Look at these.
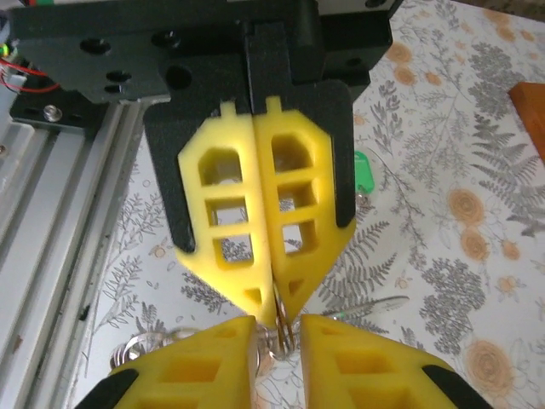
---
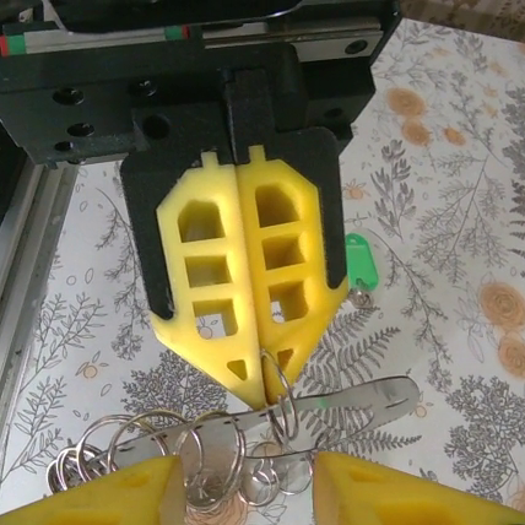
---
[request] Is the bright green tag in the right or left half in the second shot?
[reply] right
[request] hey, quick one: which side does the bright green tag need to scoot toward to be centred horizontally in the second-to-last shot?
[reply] left
